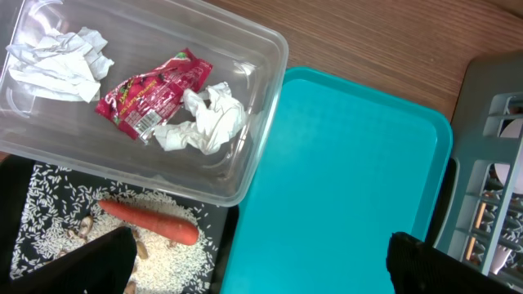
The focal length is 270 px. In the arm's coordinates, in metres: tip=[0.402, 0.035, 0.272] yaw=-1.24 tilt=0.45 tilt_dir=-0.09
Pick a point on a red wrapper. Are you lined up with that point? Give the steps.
Red wrapper: at (140, 104)
Spot straight below the gripper: (223, 161)
Offset right in the picture ≈ -0.100 m
Offset up in the picture ≈ 0.073 m
Picture right, in the arm's axes = (cos(yaw), sin(yaw)) = (cos(-1.24), sin(-1.24)) = (0.325, -0.946)
Picture up, in the arm's axes = (-sin(yaw), cos(yaw)) = (0.946, 0.325)
Move = offset right * picture right + offset up * picture up = -0.100 * (0.325, -0.946) + 0.073 * (0.946, 0.325) = (0.037, 0.118) m
New position = tip + move = (0.402, 0.035) + (0.037, 0.118) = (0.439, 0.153) m
Distance to move = sqrt(0.037^2 + 0.118^2) = 0.124 m
Lined up (within 0.02 m)? 0.124 >= 0.02, so no
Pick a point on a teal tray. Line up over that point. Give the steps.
Teal tray: at (346, 184)
Spot straight below the gripper: (223, 161)
Offset right in the picture ≈ 0.184 m
Offset up in the picture ≈ -0.036 m
Picture right, in the arm's axes = (cos(yaw), sin(yaw)) = (cos(-1.24), sin(-1.24)) = (0.325, -0.946)
Picture up, in the arm's axes = (-sin(yaw), cos(yaw)) = (0.946, 0.325)
Move = offset right * picture right + offset up * picture up = 0.184 * (0.325, -0.946) + (-0.036) * (0.946, 0.325) = (0.026, -0.186) m
New position = tip + move = (0.402, 0.035) + (0.026, -0.186) = (0.428, -0.151) m
Distance to move = sqrt(0.026^2 + (-0.186)^2) = 0.188 m
Lined up before moving (within 0.02 m)? 0.188 >= 0.02, so no
